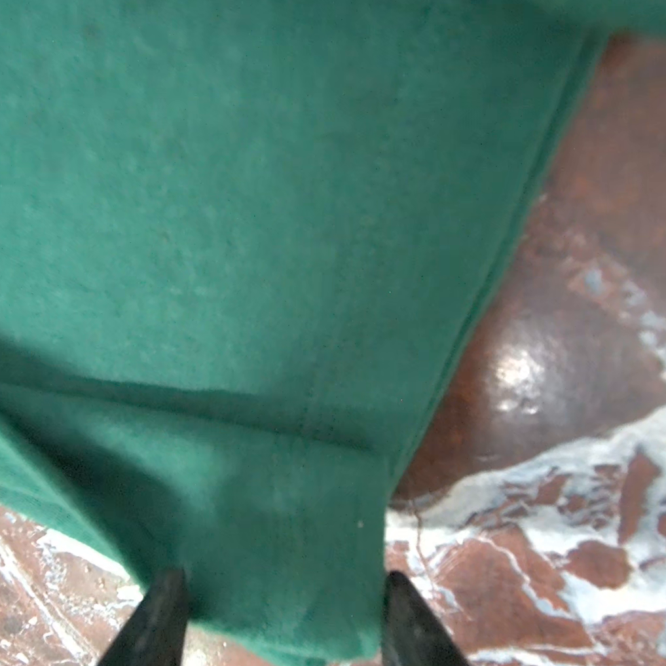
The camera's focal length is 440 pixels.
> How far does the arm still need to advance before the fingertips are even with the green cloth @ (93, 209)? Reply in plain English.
Approximately 2.6 centimeters.
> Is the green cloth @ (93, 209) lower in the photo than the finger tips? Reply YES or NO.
NO.
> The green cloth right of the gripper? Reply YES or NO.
NO
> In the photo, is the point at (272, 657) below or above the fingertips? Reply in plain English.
In the photo, the point at (272, 657) is below the fingertips.
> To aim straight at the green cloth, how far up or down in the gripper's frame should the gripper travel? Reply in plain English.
The green cloth is 6.9 centimeters up.
